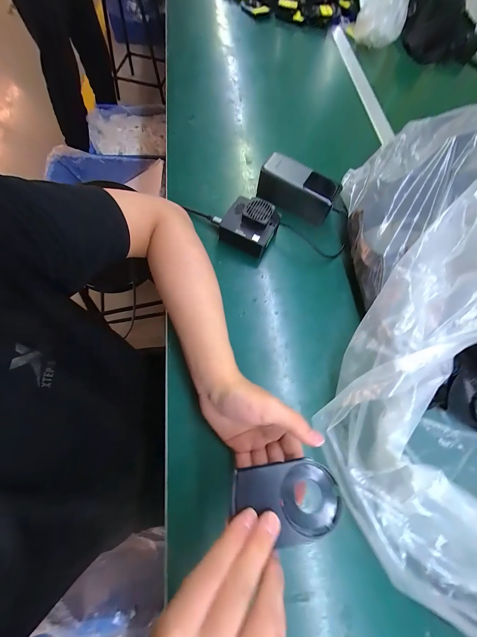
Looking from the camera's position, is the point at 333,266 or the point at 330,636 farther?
the point at 333,266

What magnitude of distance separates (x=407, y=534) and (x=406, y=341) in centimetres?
19.7

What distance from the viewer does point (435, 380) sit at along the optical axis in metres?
0.242

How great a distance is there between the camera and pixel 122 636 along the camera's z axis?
0.418 metres

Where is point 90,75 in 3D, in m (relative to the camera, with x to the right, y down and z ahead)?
(-0.802, -1.316, 1.286)

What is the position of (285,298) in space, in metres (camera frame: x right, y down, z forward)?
(0.071, -0.030, 0.358)

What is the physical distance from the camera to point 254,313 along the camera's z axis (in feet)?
1.123

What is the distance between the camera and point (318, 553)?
0.252 metres

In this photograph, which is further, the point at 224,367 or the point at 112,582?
the point at 112,582

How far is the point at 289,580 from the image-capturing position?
24.2 cm

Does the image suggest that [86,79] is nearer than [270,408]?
No

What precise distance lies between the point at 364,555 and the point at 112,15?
2456 mm

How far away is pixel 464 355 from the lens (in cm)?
31.9

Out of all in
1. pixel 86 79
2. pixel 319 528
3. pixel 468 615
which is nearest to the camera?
pixel 319 528

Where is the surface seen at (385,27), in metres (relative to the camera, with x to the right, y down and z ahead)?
(0.396, -0.784, 0.640)

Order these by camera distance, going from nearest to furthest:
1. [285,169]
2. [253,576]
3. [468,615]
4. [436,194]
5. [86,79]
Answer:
[253,576], [468,615], [436,194], [285,169], [86,79]

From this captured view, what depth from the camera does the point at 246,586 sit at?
0.154 m

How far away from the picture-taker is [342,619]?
0.234 metres

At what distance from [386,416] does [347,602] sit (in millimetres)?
192

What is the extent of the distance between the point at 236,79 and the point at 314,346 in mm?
684

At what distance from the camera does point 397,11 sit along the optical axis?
2.034ft

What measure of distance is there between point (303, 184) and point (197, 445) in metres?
0.409

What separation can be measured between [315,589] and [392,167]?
0.554 m
